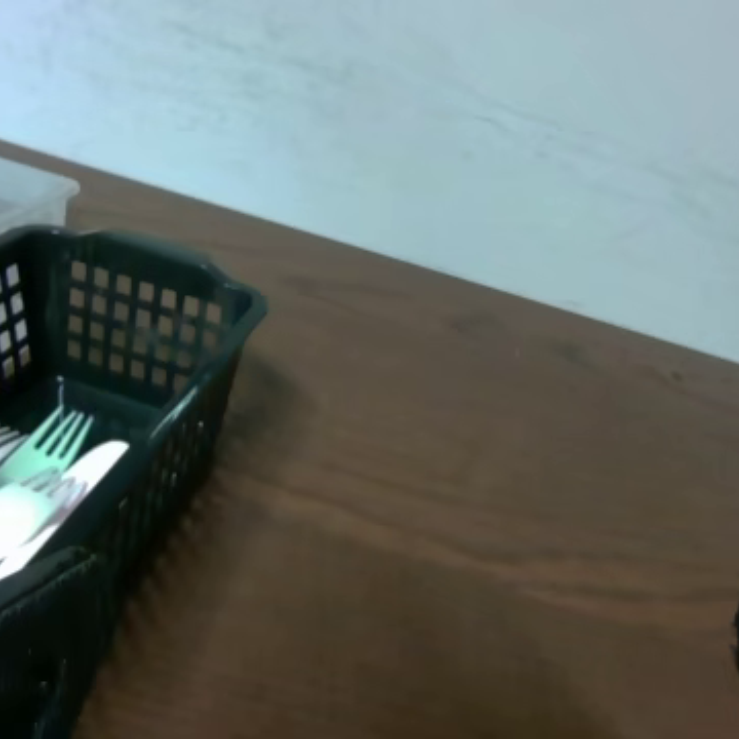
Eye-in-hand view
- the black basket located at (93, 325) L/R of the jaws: Left
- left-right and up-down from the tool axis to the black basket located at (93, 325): Left by 17 cm, down by 5 cm
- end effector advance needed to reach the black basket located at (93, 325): 25 cm
